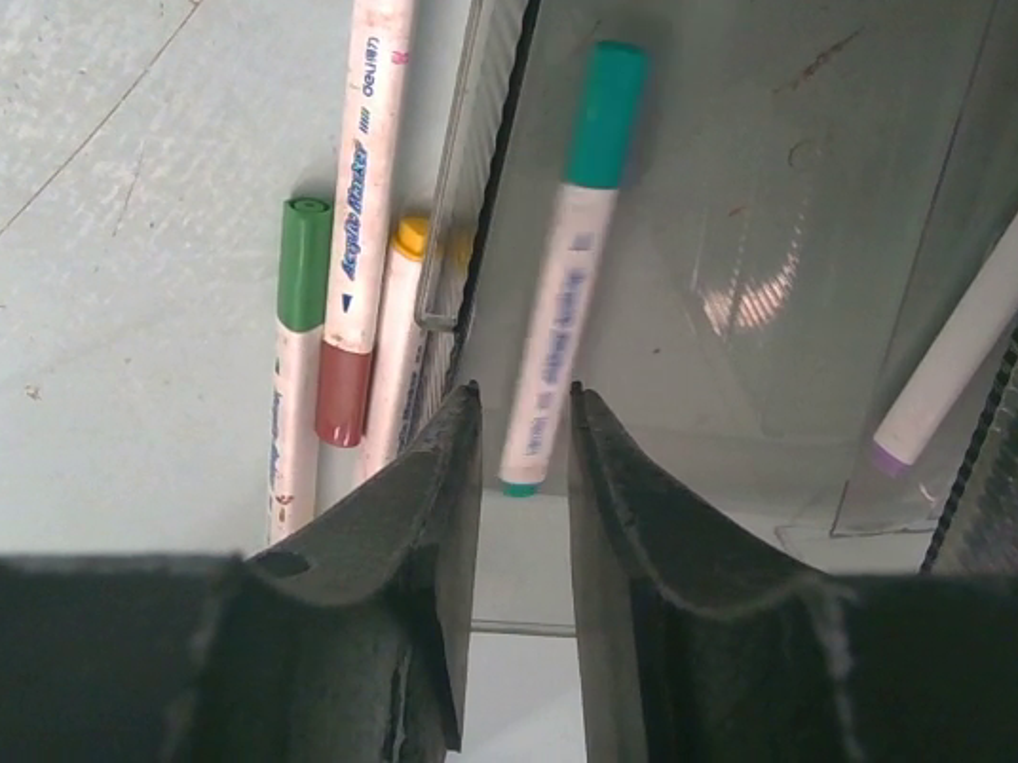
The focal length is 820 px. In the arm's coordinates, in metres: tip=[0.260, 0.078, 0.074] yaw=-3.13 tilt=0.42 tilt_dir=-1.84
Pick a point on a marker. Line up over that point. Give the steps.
Marker: pixel (618, 65)
Going straight down, the gripper lands at: (493, 255)
Error right in the image ≈ 0.028 m
Error up in the image ≈ 0.049 m
Image right, in the arm's axes = (cos(yaw), sin(yaw)) = (cos(-3.13), sin(-3.13)) = (-1.000, -0.012)
Image up, in the arm's axes = (-sin(yaw), cos(yaw)) = (0.012, -1.000)
Move = error right × image right + error up × image up = 0.028 × (-1.000, -0.012) + 0.049 × (0.012, -1.000) = (-0.027, -0.049) m
New position = tip + move = (0.260, 0.078) + (-0.027, -0.049) = (0.233, 0.029) m
Distance to move = √((-0.027)² + (-0.049)²) = 0.056 m
Lined up to begin with (within 0.02 m)? 0.056 ≥ 0.02, so no
